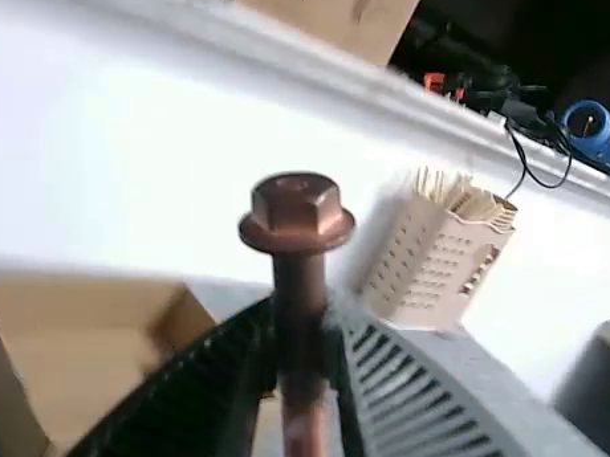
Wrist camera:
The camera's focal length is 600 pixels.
Which is nearer to the camera, would you say: the copper bolt near (x=297, y=217) or the spot at pixel (x=300, y=78)? Answer: copper bolt near (x=297, y=217)
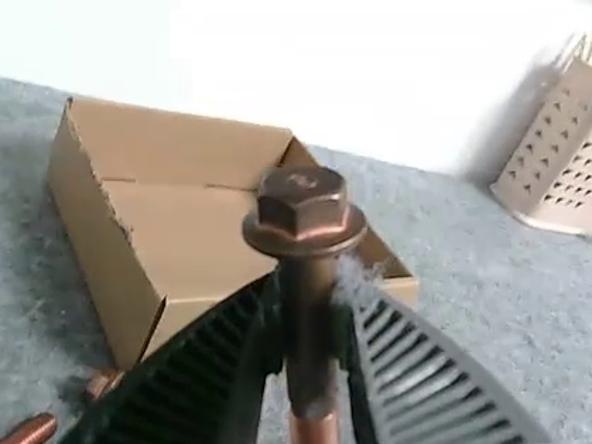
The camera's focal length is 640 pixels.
Which is nearer to the camera, would you say: the copper bolt near (x=303, y=225) or the spot at pixel (x=434, y=164)? Answer: copper bolt near (x=303, y=225)
